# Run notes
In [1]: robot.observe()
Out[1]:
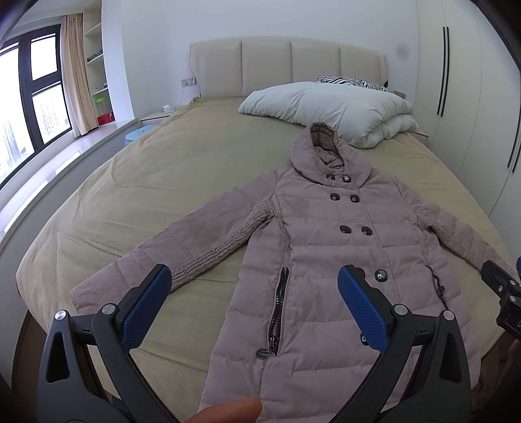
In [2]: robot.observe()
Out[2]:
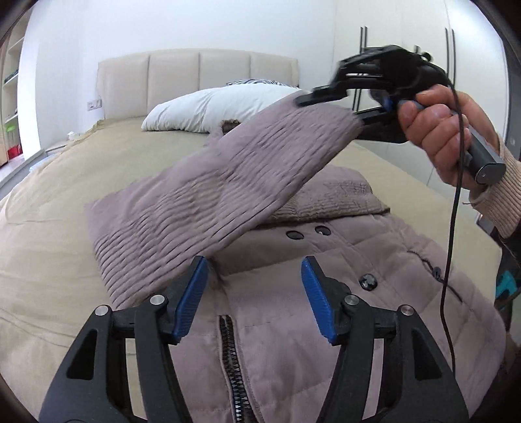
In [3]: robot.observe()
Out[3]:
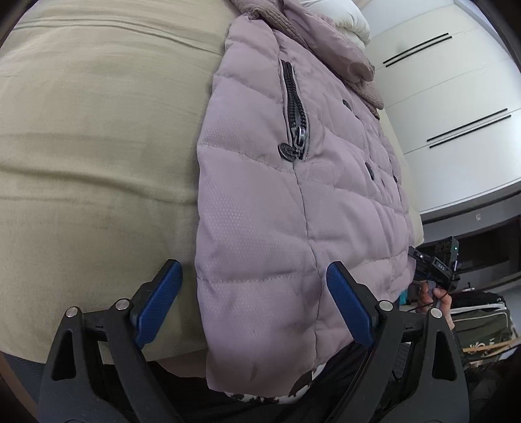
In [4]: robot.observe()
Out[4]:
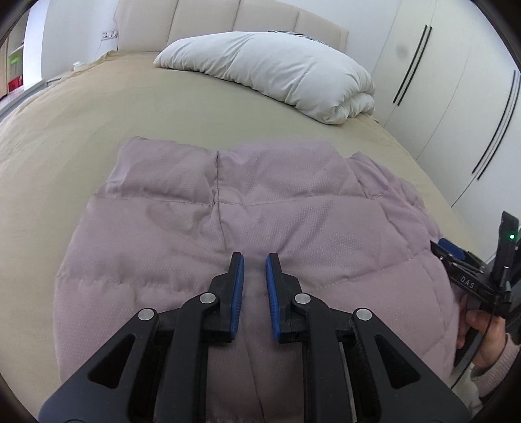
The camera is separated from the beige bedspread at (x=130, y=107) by 32 centimeters.
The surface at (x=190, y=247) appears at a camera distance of 13 centimeters.
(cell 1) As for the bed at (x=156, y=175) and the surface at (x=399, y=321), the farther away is the bed at (x=156, y=175).
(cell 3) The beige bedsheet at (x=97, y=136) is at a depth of 10 centimeters.
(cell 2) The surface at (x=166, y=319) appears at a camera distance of 6 centimeters.
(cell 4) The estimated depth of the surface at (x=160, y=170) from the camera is 16 centimeters.
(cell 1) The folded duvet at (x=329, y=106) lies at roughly 76 centimeters from the camera.
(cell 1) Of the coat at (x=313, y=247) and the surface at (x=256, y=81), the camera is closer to the coat at (x=313, y=247).
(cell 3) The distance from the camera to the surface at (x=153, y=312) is 7 centimeters.
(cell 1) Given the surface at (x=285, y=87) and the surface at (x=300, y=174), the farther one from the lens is the surface at (x=285, y=87).
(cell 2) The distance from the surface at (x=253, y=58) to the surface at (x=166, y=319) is 191 centimeters.
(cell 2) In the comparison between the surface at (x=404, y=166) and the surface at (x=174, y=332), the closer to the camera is the surface at (x=174, y=332).
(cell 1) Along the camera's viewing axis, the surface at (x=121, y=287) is 30 centimeters out.
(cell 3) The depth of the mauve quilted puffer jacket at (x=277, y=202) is 13 centimeters.
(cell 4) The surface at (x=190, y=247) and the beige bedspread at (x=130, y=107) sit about 38 centimeters from each other.
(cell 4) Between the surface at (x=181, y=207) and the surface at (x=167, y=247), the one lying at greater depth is the surface at (x=181, y=207).
